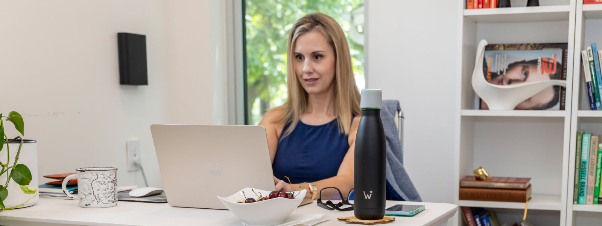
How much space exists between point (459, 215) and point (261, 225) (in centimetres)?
115

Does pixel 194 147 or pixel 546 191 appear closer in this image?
pixel 194 147

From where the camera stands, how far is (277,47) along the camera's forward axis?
8.65 feet

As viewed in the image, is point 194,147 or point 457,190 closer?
point 194,147

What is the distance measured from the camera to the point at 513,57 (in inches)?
78.3

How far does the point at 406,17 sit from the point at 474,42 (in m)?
0.29

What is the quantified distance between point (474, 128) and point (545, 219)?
46cm

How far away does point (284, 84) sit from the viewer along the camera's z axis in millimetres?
2648

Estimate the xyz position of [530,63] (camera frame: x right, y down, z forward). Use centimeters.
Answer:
(85, -18, 196)

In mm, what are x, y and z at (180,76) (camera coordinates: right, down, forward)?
(-559, -170, 2449)

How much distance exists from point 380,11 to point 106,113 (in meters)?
1.19

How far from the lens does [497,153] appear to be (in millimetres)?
2160

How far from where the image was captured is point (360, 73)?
2422 millimetres

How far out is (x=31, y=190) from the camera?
134 cm

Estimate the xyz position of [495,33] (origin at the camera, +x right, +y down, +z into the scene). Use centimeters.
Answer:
(78, -32, 212)

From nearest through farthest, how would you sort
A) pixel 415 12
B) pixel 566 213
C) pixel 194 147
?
pixel 194 147 → pixel 566 213 → pixel 415 12

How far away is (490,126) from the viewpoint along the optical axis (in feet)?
7.12

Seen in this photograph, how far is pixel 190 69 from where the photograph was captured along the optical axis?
2453 mm

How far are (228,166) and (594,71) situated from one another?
1.35 meters

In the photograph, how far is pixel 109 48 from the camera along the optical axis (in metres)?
2.03

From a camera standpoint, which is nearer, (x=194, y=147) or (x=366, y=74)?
(x=194, y=147)

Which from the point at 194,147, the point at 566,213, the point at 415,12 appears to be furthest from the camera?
the point at 415,12

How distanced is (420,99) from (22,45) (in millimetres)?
1492
